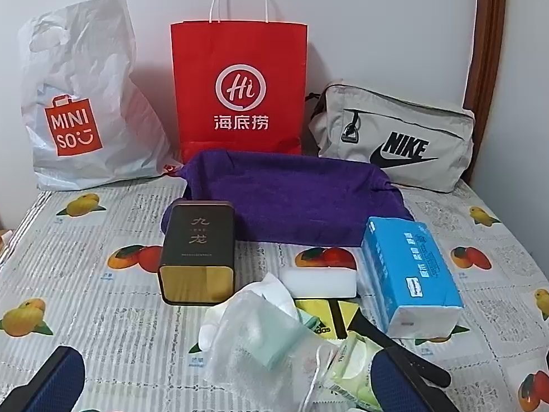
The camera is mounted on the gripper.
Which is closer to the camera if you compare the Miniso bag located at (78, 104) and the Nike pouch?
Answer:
the Miniso bag
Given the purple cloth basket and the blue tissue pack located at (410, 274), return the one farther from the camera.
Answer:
the purple cloth basket
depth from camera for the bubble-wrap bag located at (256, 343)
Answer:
29.5 cm
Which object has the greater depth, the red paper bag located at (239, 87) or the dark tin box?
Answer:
the red paper bag
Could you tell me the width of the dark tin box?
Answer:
7.8 cm
